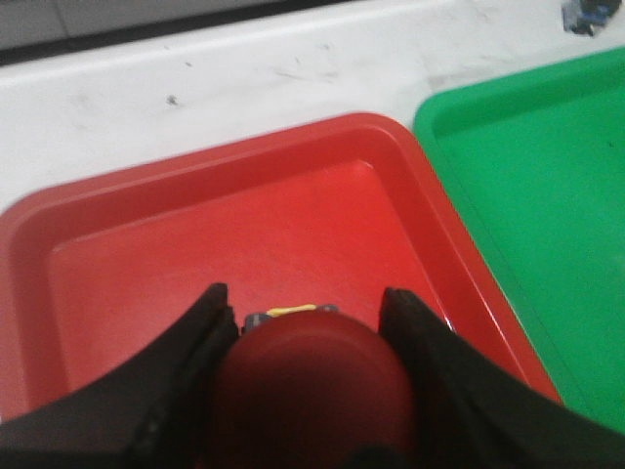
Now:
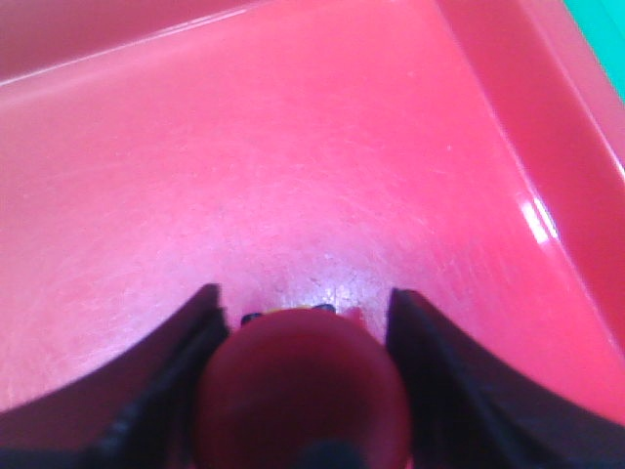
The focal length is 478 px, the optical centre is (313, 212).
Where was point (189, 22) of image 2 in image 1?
[243, 189]
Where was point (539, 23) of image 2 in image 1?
[434, 201]
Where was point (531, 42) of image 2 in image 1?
[430, 211]
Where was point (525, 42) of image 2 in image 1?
[428, 210]
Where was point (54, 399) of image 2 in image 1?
on the gripper
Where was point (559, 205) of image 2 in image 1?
[449, 300]
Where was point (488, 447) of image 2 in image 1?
on the gripper
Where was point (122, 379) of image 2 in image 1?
on the gripper
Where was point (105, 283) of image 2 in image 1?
hidden
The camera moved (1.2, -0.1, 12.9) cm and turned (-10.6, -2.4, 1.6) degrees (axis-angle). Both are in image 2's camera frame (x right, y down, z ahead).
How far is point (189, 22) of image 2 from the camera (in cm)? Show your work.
In image 1: (243, 189)
Lens distortion: small
Corrected for the turn = (243, 189) rotated by (10.6, 2.4, -1.6) degrees = (260, 101)
Disparity in y = 101 − 22 = 79 px
Pixels from centre = 101 − 212 = -111 px
Depth = (focal length × move down − pixels from centre × move ahead) / disparity = (478 × (-0.1) − (-111) × 12.9) / 79 = (-47.8 − (-1431.9)) / 79 = 1384.1 / 79 = 17.5 cm
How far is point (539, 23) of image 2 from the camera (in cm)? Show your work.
In image 1: (434, 201)
Lens distortion: small
Corrected for the turn = (434, 201) rotated by (10.6, 2.4, -1.6) degrees = (457, 107)
Disparity in y = 107 − 23 = 84 px
Pixels from centre = 107 − 212 = -105 px
Depth = (focal length × move down − pixels from centre × move ahead) / disparity = (478 × (-0.1) − (-105) × 12.9) / 84 = (-47.8 − (-1354.5)) / 84 = 1306.7 / 84 = 15.6 cm
